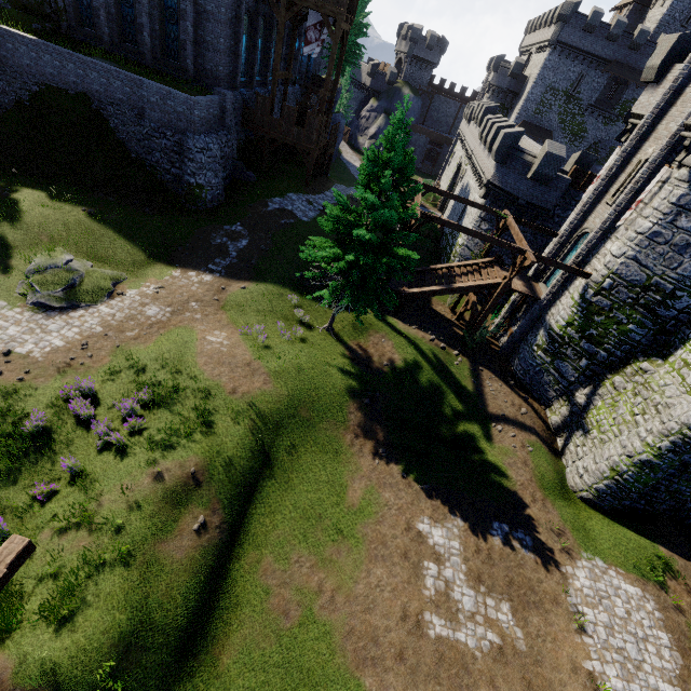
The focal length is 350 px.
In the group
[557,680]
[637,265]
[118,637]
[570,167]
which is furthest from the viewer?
[570,167]

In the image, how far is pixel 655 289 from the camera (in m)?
15.5

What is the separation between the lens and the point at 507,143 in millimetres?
23828

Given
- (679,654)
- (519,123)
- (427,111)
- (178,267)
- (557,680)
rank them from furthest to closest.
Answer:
(427,111) > (519,123) > (178,267) > (679,654) > (557,680)

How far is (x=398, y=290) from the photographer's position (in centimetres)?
2195

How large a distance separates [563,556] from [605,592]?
1.58 m

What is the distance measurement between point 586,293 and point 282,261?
1716cm

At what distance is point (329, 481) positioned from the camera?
547 inches

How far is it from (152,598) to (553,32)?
212 feet

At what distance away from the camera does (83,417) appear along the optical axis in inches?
489

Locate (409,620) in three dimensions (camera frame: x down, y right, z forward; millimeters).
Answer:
(8661, 2025, 10891)

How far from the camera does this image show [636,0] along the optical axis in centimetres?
4762

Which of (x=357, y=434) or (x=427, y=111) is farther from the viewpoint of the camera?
(x=427, y=111)

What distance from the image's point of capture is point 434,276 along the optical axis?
23.0 metres

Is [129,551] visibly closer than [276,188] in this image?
Yes

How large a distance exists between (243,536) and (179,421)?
4.71 m

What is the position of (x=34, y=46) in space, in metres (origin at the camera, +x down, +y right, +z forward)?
(-18.13, -18.92, 20.98)

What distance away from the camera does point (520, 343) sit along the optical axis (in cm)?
2214

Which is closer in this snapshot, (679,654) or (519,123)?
(679,654)

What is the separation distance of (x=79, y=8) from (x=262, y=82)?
41.9ft

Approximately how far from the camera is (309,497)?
13180 mm

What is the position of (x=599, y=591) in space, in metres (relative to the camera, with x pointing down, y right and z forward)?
(9.05, 9.37, 12.73)

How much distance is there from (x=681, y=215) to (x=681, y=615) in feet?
51.3
